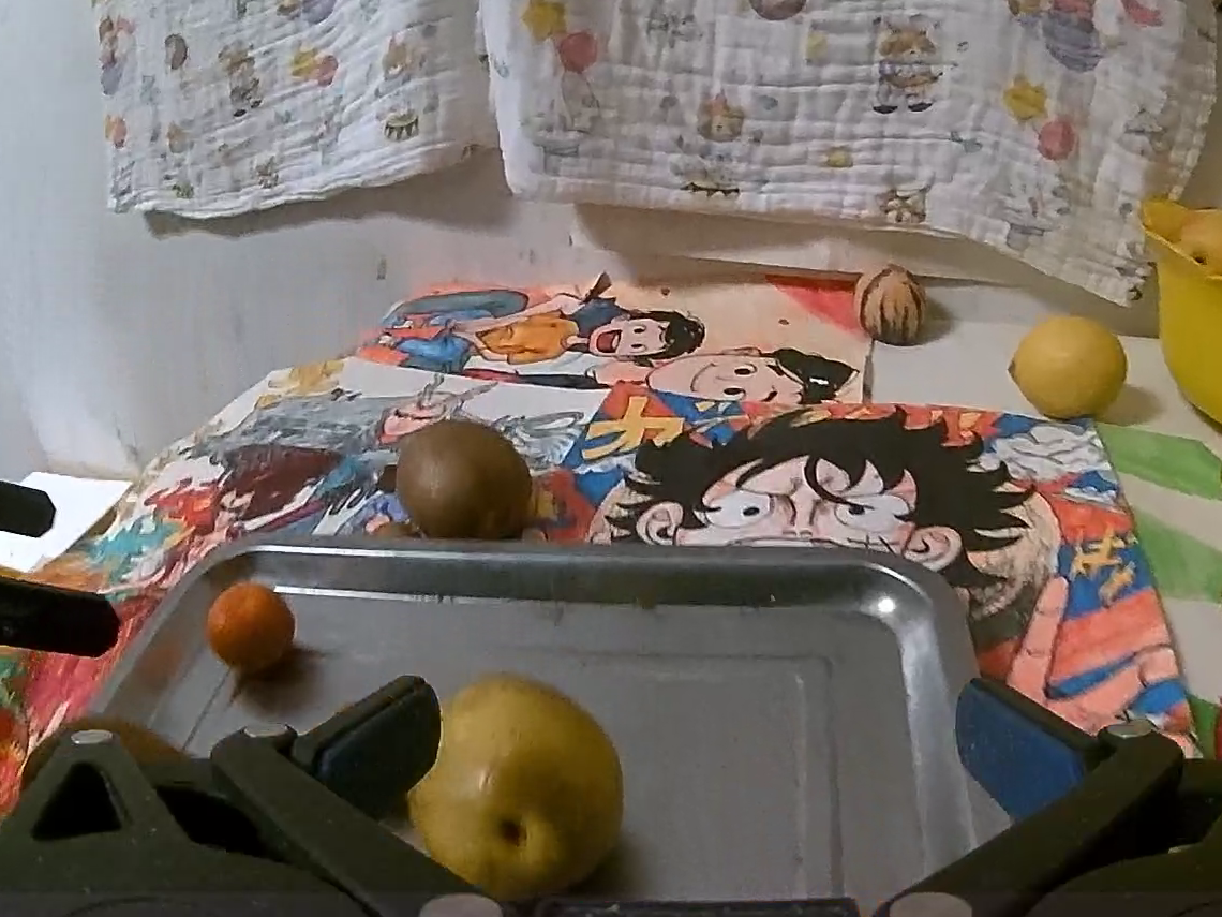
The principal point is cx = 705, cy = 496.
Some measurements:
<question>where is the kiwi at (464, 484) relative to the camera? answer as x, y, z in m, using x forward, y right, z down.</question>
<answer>(0.321, -0.096, -0.003)</answer>
